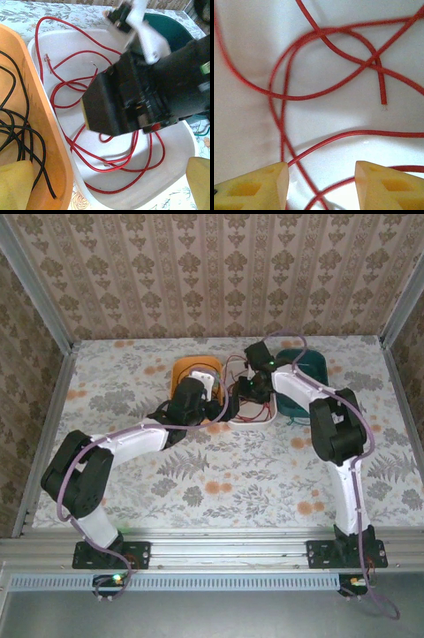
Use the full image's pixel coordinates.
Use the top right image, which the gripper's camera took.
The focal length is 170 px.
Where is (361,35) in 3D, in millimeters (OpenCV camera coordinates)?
(26, -43, 105)

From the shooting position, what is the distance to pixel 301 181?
0.139 m

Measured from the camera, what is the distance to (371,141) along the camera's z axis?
0.114m

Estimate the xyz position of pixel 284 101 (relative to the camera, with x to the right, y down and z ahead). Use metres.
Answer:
(-0.027, -0.003, 0.132)

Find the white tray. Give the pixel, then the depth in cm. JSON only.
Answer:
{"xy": [231, 131], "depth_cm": 10.3}

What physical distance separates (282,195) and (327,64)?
3.26 inches

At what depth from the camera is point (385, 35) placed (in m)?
0.101

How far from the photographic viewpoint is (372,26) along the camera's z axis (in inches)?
4.04

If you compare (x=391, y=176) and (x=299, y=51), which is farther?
(x=299, y=51)

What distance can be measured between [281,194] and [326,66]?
0.267 feet

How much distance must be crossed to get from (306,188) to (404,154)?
0.263ft

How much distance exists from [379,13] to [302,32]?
5.0 centimetres

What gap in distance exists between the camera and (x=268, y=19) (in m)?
0.114

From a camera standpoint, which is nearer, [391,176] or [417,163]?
[391,176]

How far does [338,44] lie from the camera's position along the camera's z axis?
11.2 cm

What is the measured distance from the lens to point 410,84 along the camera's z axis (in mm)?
99

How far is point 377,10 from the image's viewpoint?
10.0 centimetres

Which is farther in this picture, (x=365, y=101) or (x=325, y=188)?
(x=325, y=188)
